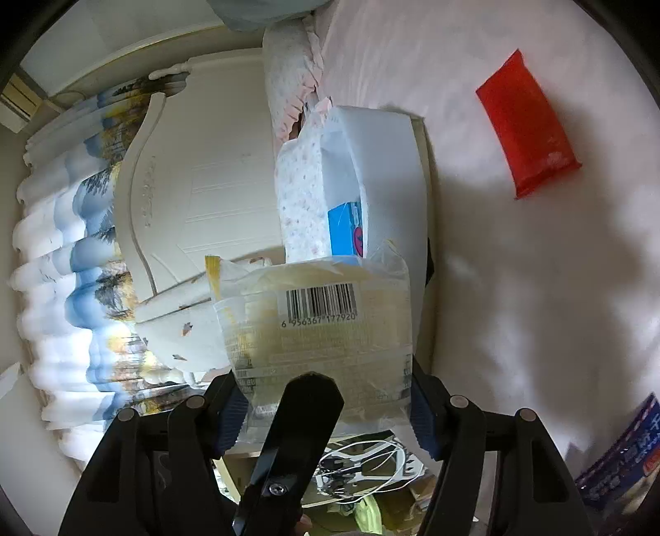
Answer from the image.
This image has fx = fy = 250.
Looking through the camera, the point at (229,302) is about 91 mm away.
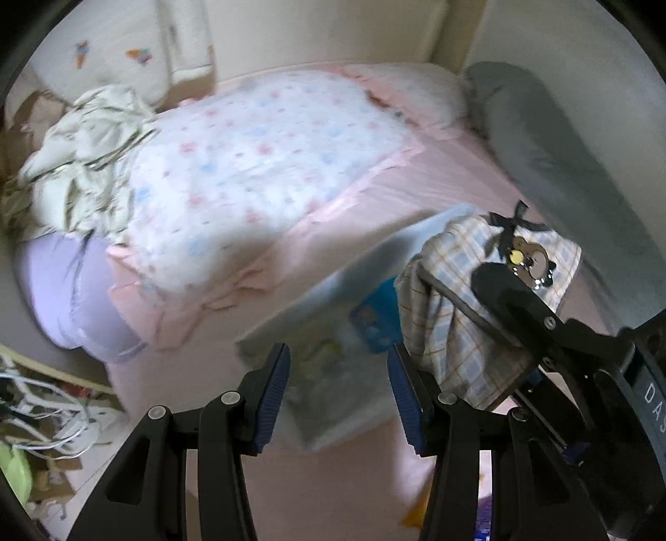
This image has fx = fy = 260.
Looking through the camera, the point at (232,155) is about 326 mm away.
